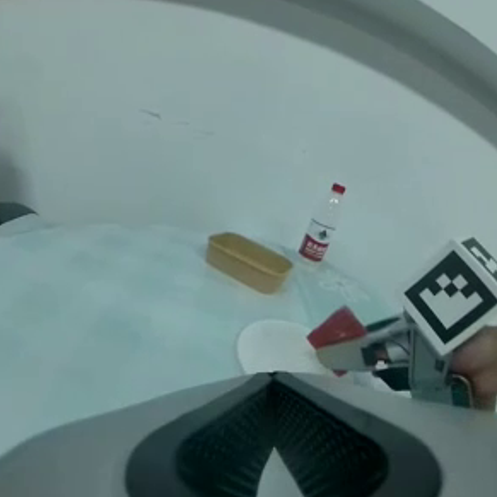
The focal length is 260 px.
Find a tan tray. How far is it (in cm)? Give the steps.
Location: (251, 270)
Endpoints: (208, 242), (282, 279)
Apparent size = sqrt((282 - 208)^2 + (279 - 242)^2) = 83 px
Real size ≈ 15.0 cm
Depth = focal length * real size / apparent size = 260 * 15.0 / 83 = 47.0 cm
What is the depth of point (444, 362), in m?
0.174
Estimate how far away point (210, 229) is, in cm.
78.1
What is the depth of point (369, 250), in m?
0.779
